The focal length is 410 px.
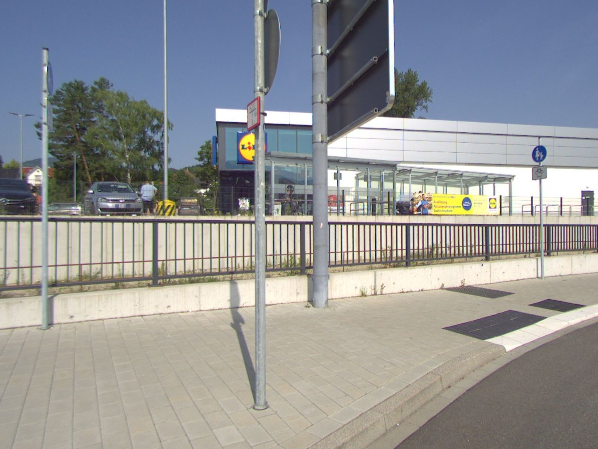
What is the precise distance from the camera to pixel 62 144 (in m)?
66.6

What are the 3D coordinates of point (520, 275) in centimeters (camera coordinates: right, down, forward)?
(527, 118, 972)

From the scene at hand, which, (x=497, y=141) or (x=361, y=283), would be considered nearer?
(x=361, y=283)

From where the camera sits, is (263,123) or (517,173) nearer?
(263,123)

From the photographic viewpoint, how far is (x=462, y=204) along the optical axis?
69.6 feet

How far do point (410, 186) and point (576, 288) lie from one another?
847 inches

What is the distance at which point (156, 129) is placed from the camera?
251 feet

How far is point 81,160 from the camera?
72.6 meters

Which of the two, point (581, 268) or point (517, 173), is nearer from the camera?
point (581, 268)

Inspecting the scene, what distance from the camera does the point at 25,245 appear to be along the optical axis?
12.9 m

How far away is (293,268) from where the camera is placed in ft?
23.2

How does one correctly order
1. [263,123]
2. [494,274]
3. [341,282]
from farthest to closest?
[494,274] > [341,282] > [263,123]

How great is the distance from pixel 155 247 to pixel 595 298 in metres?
7.83

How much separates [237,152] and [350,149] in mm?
7678

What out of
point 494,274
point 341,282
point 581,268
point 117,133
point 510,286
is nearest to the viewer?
point 341,282

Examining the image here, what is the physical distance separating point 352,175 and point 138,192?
17079 mm

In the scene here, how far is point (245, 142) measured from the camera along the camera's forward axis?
26.8 m

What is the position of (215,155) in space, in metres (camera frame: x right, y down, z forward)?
(-5.63, -4.49, 28.24)

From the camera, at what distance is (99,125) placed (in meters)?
70.1

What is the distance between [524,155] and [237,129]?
2137cm

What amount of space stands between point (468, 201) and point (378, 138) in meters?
9.34

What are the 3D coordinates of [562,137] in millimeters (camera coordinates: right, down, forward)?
(20381, -6443, 31303)

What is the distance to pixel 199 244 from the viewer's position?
50.4ft
